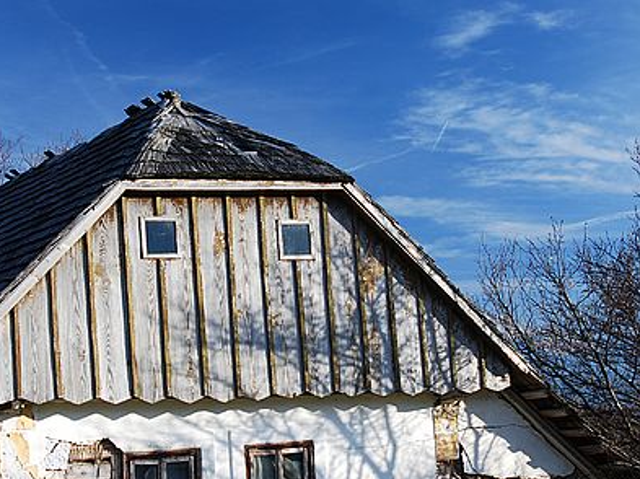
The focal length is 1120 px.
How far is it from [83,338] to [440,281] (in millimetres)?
4752

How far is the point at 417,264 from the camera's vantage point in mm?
14641

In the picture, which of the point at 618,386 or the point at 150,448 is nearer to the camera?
the point at 150,448

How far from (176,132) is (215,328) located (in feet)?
9.67

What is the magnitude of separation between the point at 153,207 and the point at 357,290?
2783mm

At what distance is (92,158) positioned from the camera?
1642 cm

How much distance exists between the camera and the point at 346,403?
14.3 metres

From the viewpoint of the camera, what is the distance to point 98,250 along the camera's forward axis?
517 inches

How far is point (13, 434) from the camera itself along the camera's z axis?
1239 centimetres

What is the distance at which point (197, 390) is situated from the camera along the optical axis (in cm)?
1317

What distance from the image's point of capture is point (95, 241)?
1315cm

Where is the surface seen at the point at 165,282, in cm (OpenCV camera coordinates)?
(-184, 52, 1340)

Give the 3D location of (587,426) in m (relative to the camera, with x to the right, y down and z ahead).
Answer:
(3.69, 2.57, 15.29)

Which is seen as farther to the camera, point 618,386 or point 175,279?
point 618,386

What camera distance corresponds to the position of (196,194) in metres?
13.8

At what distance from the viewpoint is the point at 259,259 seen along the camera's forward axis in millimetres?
14000

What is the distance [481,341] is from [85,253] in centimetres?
538

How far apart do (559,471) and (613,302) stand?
266 cm

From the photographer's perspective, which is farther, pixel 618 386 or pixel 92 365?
pixel 618 386

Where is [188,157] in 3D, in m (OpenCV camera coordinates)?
(-1.64, -1.01, 14.18)

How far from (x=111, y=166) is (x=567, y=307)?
7.28 meters
